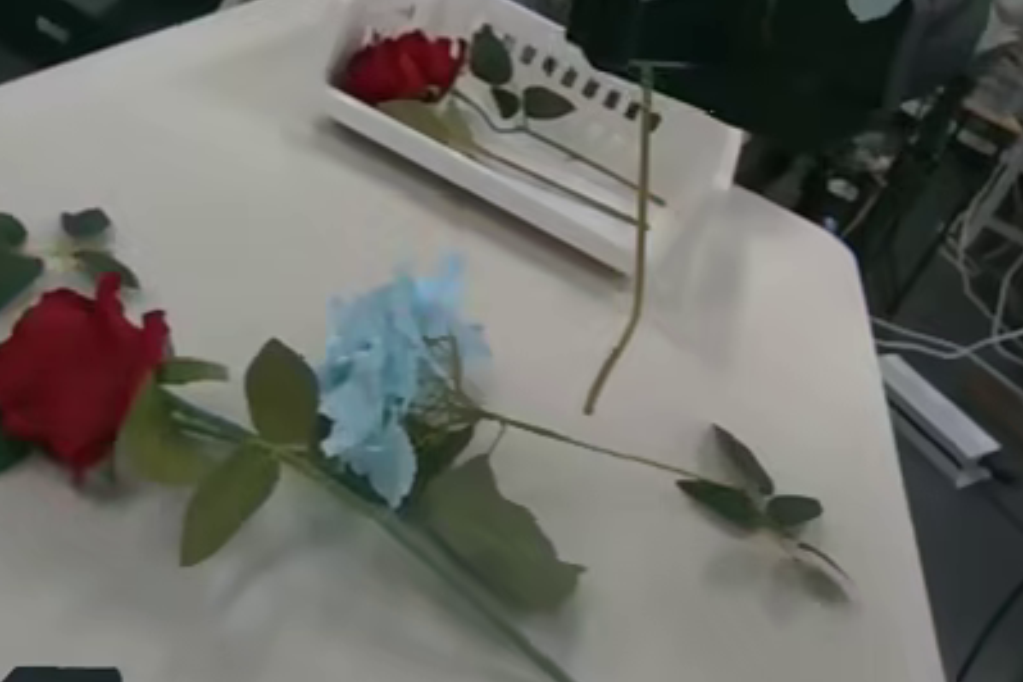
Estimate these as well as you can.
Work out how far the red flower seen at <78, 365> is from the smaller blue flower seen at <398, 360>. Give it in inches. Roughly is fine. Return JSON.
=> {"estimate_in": 6}
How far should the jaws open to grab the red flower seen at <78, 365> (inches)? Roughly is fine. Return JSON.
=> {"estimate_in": 2}
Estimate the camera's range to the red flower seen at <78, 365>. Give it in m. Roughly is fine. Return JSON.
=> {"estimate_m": 0.42}
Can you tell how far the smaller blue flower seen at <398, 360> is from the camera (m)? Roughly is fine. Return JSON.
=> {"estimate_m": 0.51}
